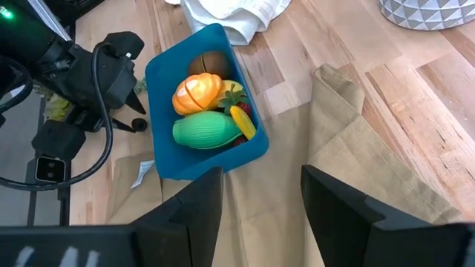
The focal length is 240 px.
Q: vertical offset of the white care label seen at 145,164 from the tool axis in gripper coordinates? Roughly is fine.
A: down 11cm
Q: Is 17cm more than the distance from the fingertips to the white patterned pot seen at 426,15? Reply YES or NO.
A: NO
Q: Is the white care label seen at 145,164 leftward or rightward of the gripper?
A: left
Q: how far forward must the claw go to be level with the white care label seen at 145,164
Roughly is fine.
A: 23cm
